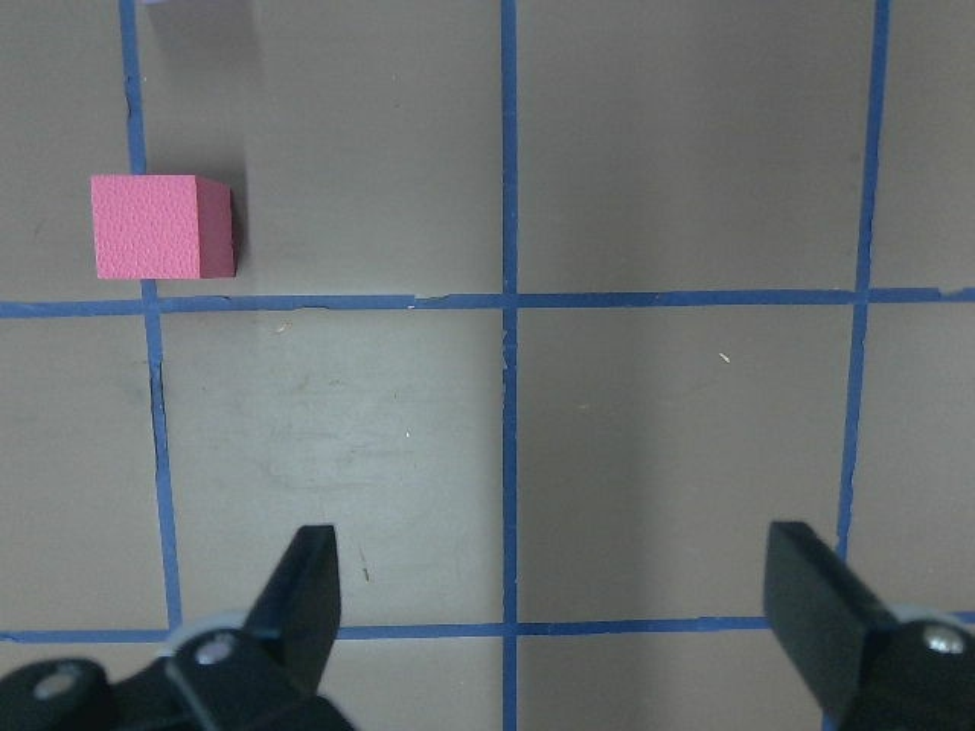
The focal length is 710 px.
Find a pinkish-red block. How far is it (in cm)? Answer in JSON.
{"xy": [160, 224], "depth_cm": 40.9}
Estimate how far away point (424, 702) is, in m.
0.53
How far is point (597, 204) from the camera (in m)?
0.47
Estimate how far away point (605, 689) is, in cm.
52.7
